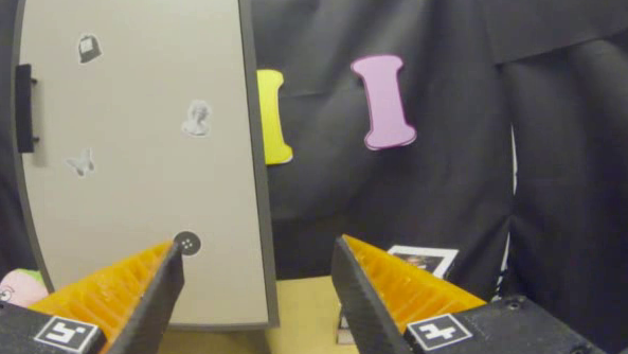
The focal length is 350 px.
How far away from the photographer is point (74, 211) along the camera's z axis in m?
0.40

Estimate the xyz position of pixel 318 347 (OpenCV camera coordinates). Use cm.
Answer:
(2.7, 41.0, 63.8)

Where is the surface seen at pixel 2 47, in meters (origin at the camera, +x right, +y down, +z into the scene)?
(-0.928, -0.395, 0.620)

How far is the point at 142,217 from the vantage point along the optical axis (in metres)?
0.42

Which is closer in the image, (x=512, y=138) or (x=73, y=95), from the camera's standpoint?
(x=73, y=95)

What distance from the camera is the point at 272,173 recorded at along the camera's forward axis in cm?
102.8

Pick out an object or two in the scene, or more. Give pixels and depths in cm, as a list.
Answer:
- cabinet door [147,105]: 39.2 cm

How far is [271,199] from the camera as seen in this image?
104.3 centimetres

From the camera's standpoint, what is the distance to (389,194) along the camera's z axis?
1.06m

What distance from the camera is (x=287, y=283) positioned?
1016 mm

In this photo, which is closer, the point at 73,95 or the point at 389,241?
the point at 73,95

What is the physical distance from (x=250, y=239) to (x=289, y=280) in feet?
2.14

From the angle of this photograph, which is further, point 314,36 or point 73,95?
point 314,36

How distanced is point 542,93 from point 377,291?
40.25 inches

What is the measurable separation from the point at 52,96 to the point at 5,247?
78.4 cm

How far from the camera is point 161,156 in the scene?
408mm

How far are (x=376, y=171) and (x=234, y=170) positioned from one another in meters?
0.68

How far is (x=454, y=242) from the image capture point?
3.593 ft
